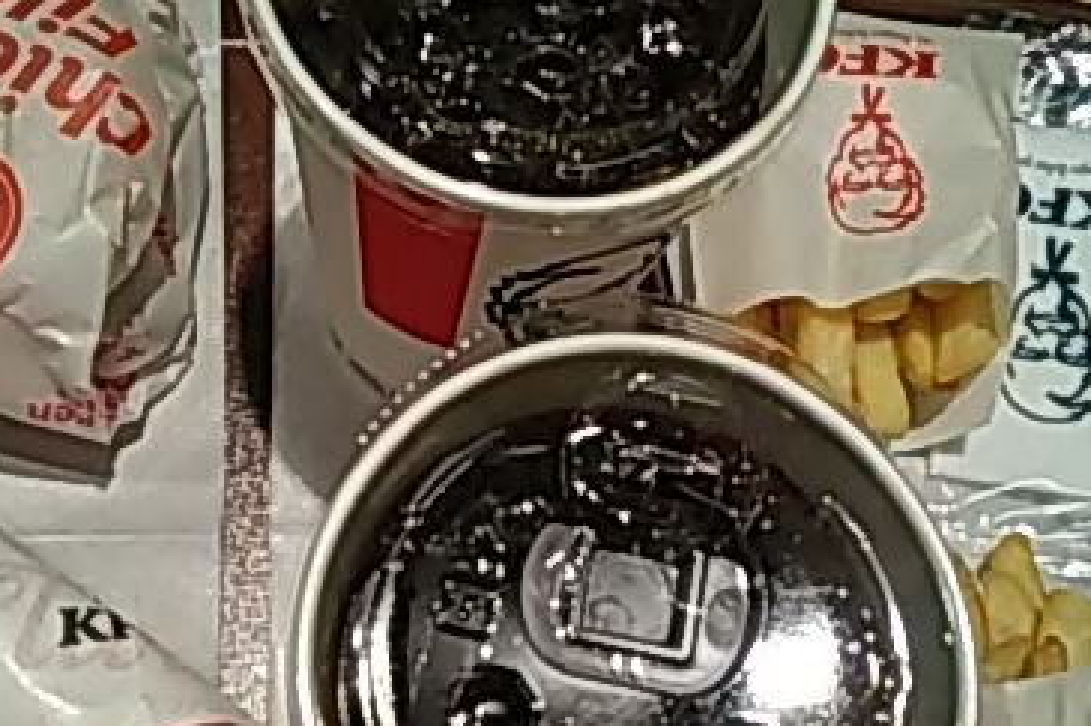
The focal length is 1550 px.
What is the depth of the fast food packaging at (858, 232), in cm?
35.8
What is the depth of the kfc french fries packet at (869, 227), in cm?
35.8
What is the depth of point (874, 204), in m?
0.34
